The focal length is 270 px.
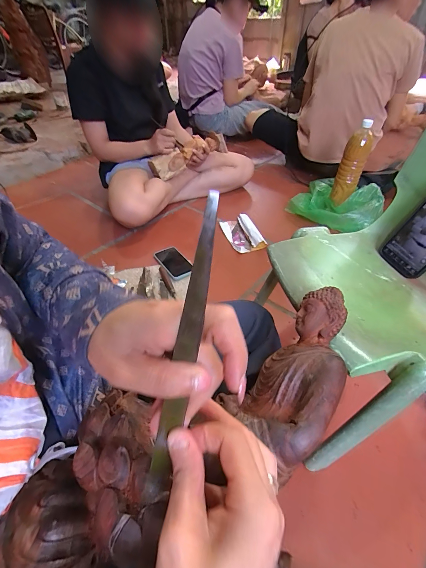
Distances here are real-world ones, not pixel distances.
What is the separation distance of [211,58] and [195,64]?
0.083 metres

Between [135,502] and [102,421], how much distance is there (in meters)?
0.076

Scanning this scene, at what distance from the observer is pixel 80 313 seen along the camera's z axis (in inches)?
7.44

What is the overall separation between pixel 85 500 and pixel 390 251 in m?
0.550

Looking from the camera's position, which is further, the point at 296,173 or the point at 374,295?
the point at 296,173

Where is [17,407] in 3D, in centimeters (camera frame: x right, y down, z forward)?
(-17.1, 10.8, 23.8)

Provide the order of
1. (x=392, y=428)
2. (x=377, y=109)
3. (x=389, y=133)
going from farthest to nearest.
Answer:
1. (x=389, y=133)
2. (x=377, y=109)
3. (x=392, y=428)

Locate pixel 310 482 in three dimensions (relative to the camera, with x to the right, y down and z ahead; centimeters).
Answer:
(16.0, 32.5, 44.5)

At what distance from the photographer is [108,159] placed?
1076 millimetres

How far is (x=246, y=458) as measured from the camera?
0.521 feet

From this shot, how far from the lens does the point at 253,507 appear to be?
0.464 ft

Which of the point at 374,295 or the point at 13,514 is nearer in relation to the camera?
the point at 13,514

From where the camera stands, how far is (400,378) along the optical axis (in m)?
0.328

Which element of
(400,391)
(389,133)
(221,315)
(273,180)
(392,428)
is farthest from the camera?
(389,133)

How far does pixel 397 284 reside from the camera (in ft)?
1.469

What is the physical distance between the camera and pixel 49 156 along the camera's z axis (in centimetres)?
137.5

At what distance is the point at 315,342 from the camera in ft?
1.048

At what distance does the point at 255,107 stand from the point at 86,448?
1724mm

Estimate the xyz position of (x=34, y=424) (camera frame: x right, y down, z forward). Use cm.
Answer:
(-15.9, 12.5, 24.1)

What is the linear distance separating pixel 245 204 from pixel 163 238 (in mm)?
395

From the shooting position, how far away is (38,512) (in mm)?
214

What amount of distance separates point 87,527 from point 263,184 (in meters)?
1.309

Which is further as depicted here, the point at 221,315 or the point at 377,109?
the point at 377,109
